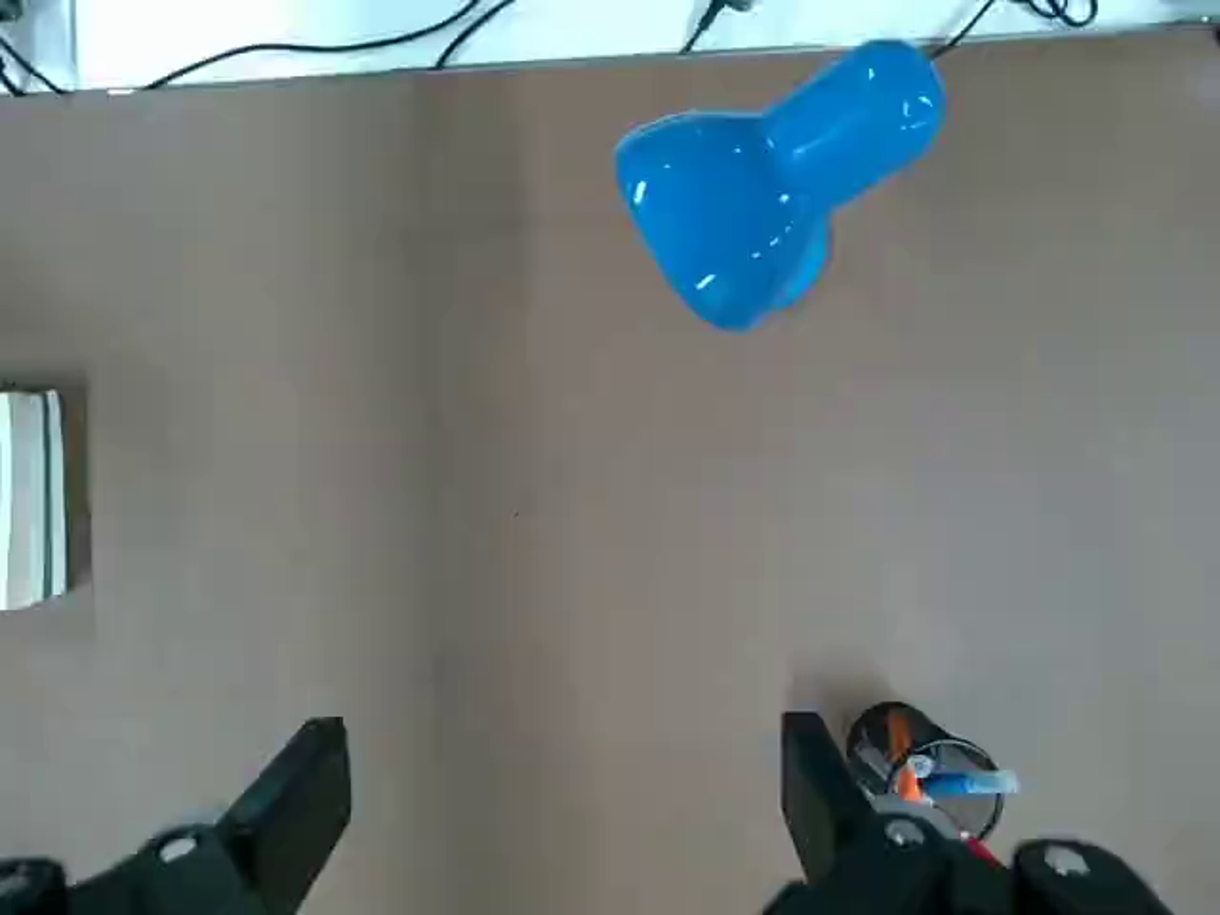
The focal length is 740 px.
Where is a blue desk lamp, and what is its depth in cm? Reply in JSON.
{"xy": [731, 191], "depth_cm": 32.2}
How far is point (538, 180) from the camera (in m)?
0.628
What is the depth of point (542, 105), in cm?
62.8
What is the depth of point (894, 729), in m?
0.611
